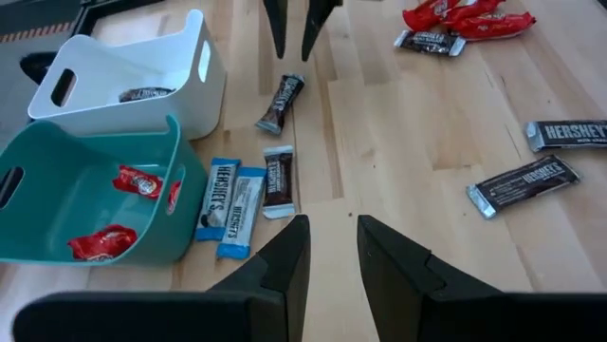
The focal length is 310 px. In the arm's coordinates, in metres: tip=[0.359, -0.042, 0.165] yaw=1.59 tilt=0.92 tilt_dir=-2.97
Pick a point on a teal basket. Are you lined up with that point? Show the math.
Teal basket: pixel (62, 203)
Where the gripper would land if lowered straight down: (359, 305)
Offset right in the picture ≈ -0.332 m
Offset up in the picture ≈ 0.115 m
Picture right, in the arm's axes = (cos(yaw), sin(yaw)) = (cos(1.59), sin(1.59)) = (-0.019, 1.000)
Picture up, in the arm's axes = (-sin(yaw), cos(yaw)) = (-1.000, -0.019)
Move = offset right · picture right + offset up · picture up = -0.332 · (-0.019, 1.000) + 0.115 · (-1.000, -0.019) = (-0.109, -0.334) m
Goal = tip + move = (0.359, -0.042) + (-0.109, -0.334) = (0.250, -0.376) m
Distance to move = √((-0.109)² + (-0.334)²) = 0.351 m
Lined up (within 0.02 m)? 0.351 ≥ 0.02, so no
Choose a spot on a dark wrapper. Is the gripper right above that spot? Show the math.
Dark wrapper: pixel (544, 175)
Where the gripper would land if lowered straight down: (359, 305)
Offset right in the picture ≈ 0.165 m
Offset up in the picture ≈ 0.093 m
Picture right, in the arm's axes = (cos(yaw), sin(yaw)) = (cos(1.59), sin(1.59)) = (-0.019, 1.000)
Picture up, in the arm's axes = (-sin(yaw), cos(yaw)) = (-1.000, -0.019)
Move = offset right · picture right + offset up · picture up = 0.165 · (-0.019, 1.000) + 0.093 · (-1.000, -0.019) = (-0.096, 0.163) m
Goal = tip + move = (0.359, -0.042) + (-0.096, 0.163) = (0.263, 0.121) m
Distance to move = √((-0.096)² + 0.163²) = 0.189 m
Lined up (within 0.02 m)? 0.189 ≥ 0.02, so no
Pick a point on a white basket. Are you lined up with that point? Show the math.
White basket: pixel (172, 62)
Where the gripper would land if lowered straight down: (359, 305)
Offset right in the picture ≈ -0.226 m
Offset up in the picture ≈ 0.310 m
Picture right, in the arm's axes = (cos(yaw), sin(yaw)) = (cos(1.59), sin(1.59)) = (-0.019, 1.000)
Picture up, in the arm's axes = (-sin(yaw), cos(yaw)) = (-1.000, -0.019)
Move = offset right · picture right + offset up · picture up = -0.226 · (-0.019, 1.000) + 0.310 · (-1.000, -0.019) = (-0.306, -0.232) m
Goal = tip + move = (0.359, -0.042) + (-0.306, -0.232) = (0.053, -0.274) m
Distance to move = √((-0.306)² + (-0.232)²) = 0.384 m
Lined up (within 0.02 m)? 0.384 ≥ 0.02, so no
